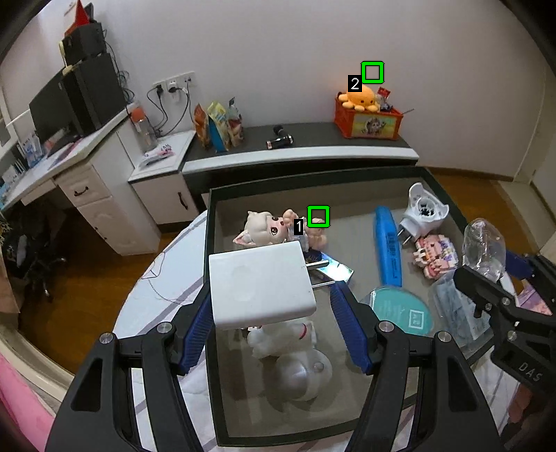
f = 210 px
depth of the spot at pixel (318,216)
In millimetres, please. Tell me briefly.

Relative to the camera, the spot at pixel (318,216) sits at a depth of 253 mm.

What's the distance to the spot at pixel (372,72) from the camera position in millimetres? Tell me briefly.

The depth of the spot at pixel (372,72) is 845 mm.

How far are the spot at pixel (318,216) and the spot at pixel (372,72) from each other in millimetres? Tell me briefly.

The distance from the spot at pixel (318,216) to the spot at pixel (372,72) is 1146 mm.

